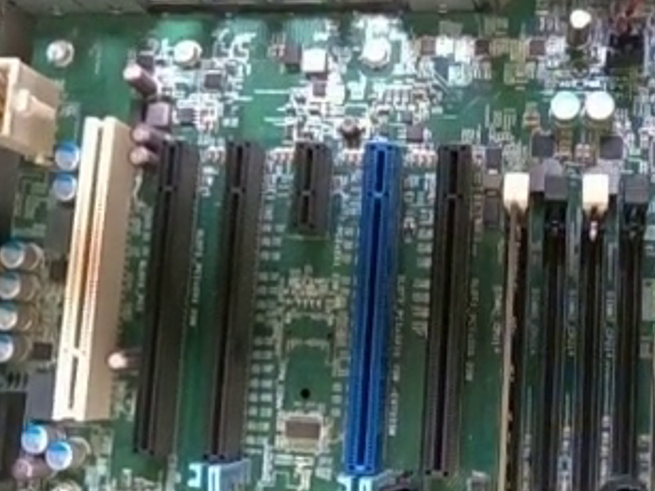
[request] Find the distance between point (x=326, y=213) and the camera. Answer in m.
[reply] 0.240
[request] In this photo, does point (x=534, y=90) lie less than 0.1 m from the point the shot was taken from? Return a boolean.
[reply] False
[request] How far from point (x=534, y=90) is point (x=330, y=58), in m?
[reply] 0.061
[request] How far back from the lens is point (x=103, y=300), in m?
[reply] 0.247
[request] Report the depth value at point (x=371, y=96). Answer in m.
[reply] 0.247
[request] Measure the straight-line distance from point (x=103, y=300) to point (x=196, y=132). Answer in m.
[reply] 0.056
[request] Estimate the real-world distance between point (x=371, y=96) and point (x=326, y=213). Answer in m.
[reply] 0.037
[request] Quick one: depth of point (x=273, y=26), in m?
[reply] 0.259
